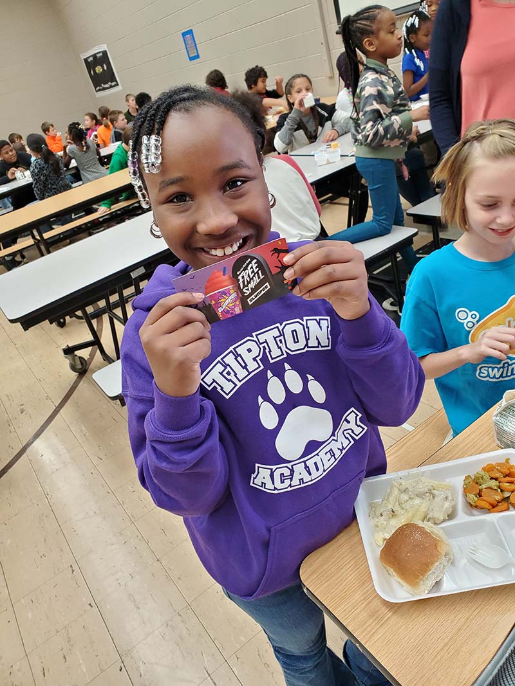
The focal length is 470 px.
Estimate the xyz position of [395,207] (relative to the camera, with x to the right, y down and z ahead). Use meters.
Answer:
(0.83, -0.82, 2.81)

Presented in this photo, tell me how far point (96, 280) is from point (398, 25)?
4468 millimetres

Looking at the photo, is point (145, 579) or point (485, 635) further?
point (145, 579)

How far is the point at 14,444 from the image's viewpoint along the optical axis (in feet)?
9.88

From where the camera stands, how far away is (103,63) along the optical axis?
1058cm

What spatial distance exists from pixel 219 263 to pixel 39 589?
6.60ft

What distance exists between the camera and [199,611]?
68.9 inches

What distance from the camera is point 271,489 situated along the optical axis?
773mm

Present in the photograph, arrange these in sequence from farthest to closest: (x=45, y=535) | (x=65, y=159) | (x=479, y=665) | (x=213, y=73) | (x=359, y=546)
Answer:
(x=65, y=159)
(x=213, y=73)
(x=45, y=535)
(x=359, y=546)
(x=479, y=665)

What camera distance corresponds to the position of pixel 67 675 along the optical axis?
5.45 feet

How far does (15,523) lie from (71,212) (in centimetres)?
310

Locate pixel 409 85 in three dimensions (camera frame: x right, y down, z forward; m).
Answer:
(1.30, -2.22, 4.00)

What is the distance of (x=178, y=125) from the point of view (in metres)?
0.65

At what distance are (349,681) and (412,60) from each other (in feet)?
14.3

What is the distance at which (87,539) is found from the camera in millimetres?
2180

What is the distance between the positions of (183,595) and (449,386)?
4.29 feet

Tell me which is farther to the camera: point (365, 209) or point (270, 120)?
point (270, 120)

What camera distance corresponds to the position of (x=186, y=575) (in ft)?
6.22

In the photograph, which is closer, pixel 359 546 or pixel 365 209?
pixel 359 546

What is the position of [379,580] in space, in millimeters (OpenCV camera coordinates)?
(194, 380, 743)

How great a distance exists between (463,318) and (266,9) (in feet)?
21.5

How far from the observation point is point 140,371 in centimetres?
75

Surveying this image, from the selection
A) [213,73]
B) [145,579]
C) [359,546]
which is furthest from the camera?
[213,73]
